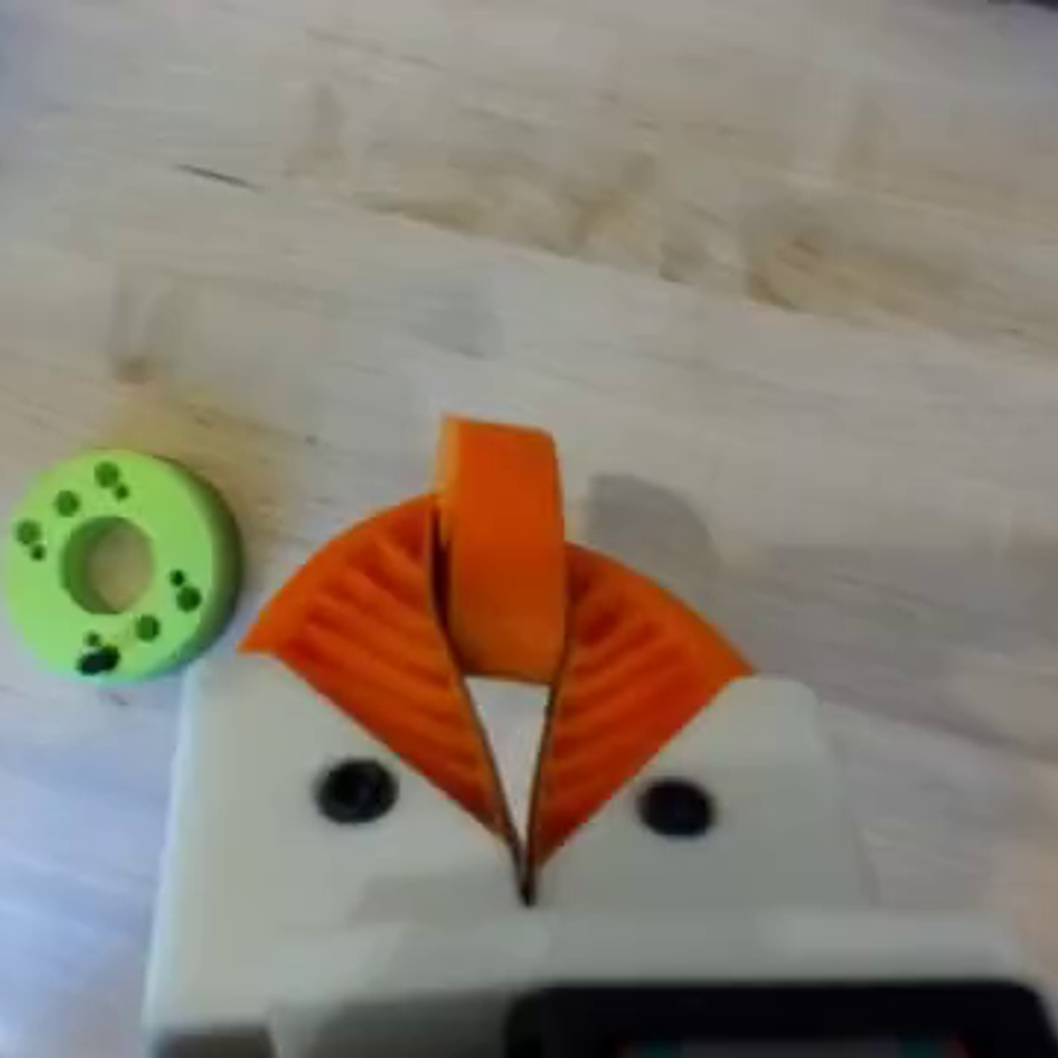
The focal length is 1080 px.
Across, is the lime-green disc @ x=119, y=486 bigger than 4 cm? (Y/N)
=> Y.
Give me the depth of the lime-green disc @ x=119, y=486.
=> 41.0 cm.
